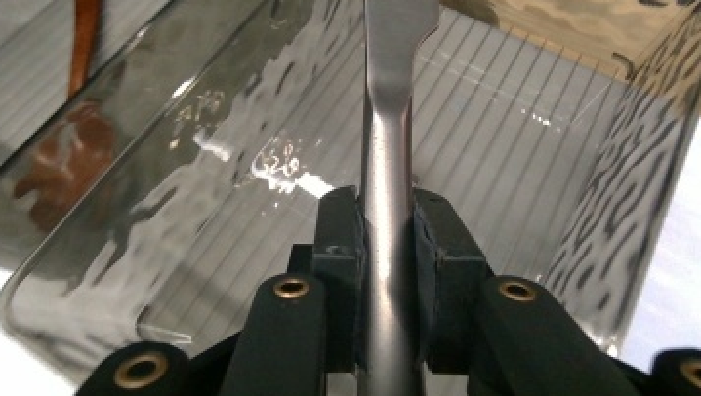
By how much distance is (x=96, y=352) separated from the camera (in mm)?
136

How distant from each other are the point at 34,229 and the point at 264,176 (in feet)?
0.32

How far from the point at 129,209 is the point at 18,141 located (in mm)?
134

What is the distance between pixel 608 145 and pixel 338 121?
0.438ft

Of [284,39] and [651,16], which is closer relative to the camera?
[284,39]

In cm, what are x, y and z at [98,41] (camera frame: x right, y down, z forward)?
(-15.2, -9.4, 24.8)

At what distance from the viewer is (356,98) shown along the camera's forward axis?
22.9 centimetres

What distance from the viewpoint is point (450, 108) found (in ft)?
0.74

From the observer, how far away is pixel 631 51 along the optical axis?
22.5 cm

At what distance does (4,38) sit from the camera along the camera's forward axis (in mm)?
249

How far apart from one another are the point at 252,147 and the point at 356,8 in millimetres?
101

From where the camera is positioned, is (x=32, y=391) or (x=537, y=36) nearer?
(x=32, y=391)

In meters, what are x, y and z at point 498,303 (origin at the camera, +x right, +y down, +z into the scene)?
(0.024, 0.017, 0.069)

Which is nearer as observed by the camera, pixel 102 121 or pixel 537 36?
pixel 102 121

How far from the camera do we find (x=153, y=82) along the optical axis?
0.17 metres

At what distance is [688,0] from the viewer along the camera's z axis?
202 millimetres

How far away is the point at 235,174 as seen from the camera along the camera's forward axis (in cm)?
20.7

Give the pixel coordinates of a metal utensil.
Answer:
[397, 51]
